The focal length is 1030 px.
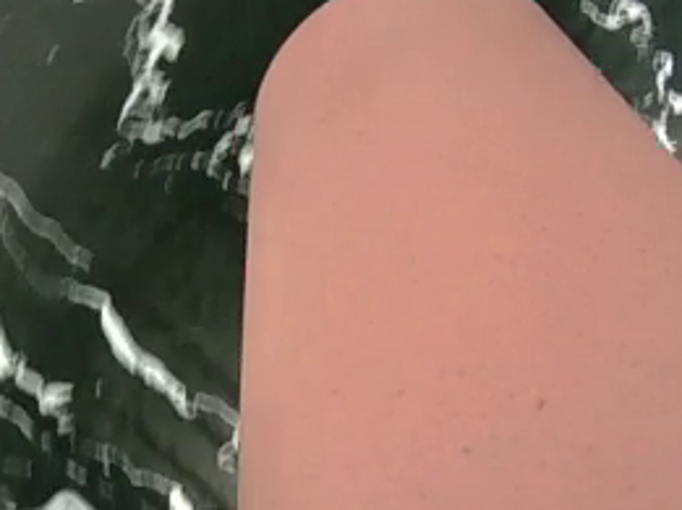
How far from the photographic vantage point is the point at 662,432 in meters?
0.085

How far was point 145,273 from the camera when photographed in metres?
0.355

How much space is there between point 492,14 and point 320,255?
0.191 feet

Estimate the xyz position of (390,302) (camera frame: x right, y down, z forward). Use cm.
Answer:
(0.5, 0.5, 10.8)

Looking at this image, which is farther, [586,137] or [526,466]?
[586,137]

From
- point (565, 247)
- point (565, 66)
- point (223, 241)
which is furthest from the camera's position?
point (223, 241)

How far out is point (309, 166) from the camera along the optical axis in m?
0.142

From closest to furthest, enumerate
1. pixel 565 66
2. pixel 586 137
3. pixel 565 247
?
pixel 565 247 → pixel 586 137 → pixel 565 66

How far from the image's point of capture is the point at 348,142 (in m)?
0.138

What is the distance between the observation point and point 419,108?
138 mm

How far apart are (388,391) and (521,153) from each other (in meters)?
0.040

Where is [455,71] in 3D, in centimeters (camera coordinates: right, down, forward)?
(1.5, -2.4, 14.4)

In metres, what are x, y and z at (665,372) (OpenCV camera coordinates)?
(0.029, 0.010, 0.091)

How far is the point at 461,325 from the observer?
0.101 meters

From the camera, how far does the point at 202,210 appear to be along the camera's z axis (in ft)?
1.144

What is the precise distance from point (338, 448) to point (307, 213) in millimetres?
43

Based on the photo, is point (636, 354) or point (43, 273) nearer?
point (636, 354)

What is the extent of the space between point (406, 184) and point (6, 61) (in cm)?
26.1

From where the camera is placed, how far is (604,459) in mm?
84

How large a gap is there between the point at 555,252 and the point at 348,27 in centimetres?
7.3

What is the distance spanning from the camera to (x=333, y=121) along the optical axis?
5.75 inches

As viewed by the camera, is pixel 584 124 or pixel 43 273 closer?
pixel 584 124

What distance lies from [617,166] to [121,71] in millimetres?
249
